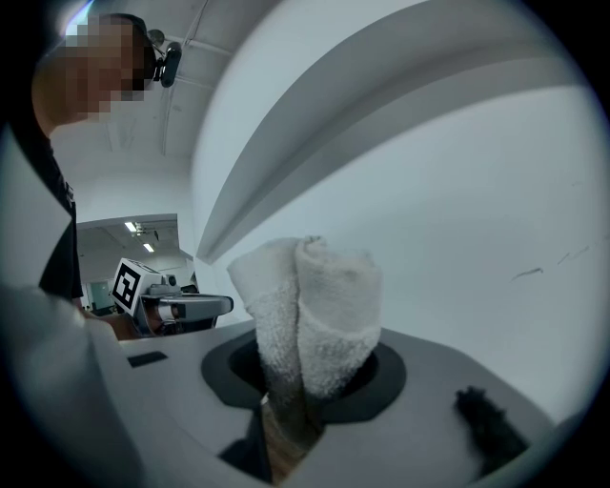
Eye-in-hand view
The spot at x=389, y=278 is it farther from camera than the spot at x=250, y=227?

no

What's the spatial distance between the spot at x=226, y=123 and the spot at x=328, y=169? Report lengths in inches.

21.3

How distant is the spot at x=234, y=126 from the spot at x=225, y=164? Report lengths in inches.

5.9

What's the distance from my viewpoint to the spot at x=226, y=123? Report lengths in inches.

18.7

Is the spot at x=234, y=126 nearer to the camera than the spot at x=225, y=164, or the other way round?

spot at x=234, y=126

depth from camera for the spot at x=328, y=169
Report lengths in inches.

15.1

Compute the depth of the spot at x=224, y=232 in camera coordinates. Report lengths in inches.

41.0

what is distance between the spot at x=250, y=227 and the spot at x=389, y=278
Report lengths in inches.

26.4

